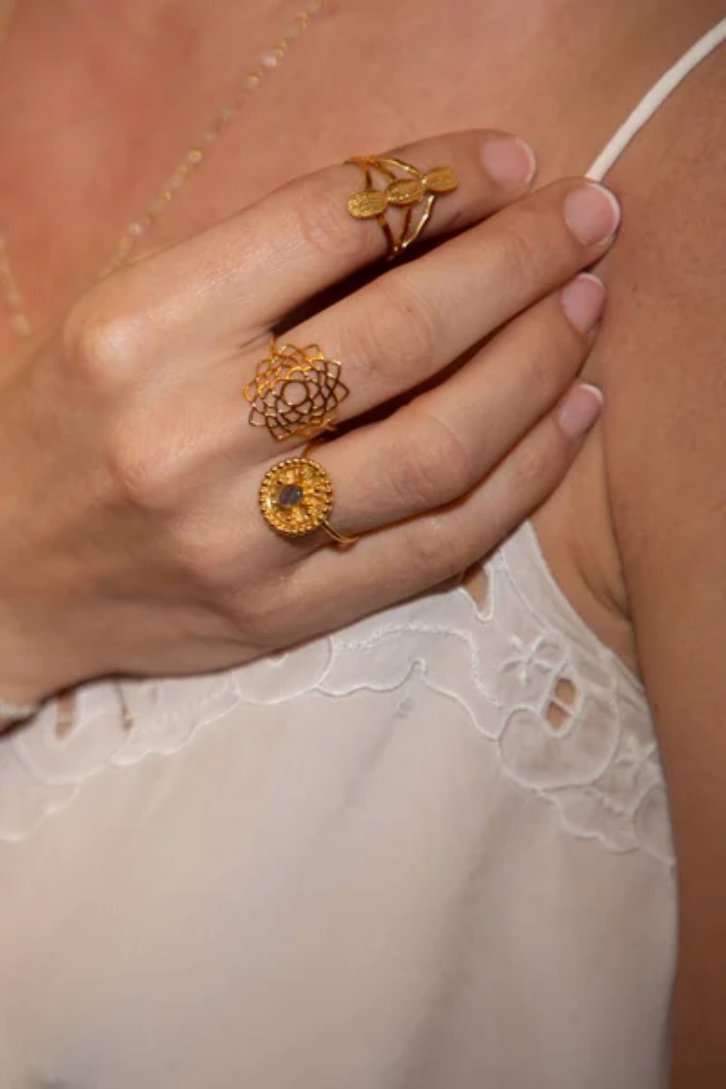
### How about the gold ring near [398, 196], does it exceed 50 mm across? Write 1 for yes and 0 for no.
0

